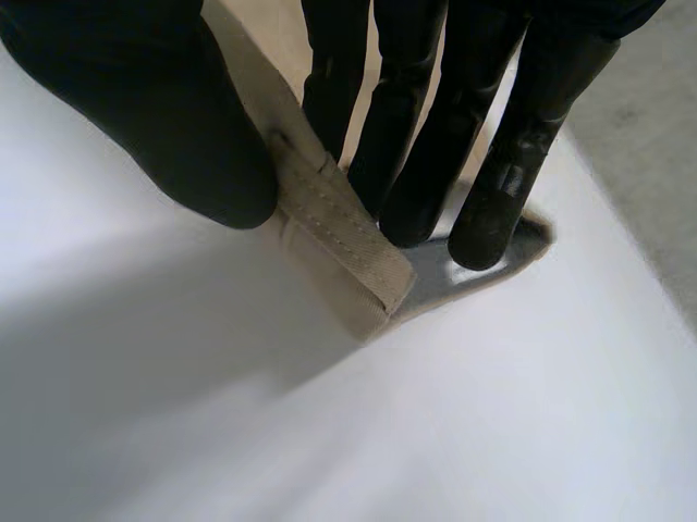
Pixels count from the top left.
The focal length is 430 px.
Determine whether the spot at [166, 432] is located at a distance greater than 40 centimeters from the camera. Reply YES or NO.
NO.
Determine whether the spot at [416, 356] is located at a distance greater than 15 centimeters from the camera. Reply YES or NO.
YES.
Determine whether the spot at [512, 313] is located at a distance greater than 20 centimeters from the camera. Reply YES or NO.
YES.
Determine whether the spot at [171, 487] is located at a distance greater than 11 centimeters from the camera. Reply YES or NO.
YES.
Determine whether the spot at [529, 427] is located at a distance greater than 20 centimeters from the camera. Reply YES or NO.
YES.
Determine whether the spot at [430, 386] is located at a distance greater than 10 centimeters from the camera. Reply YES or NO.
YES.
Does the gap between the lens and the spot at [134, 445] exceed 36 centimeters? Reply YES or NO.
NO.
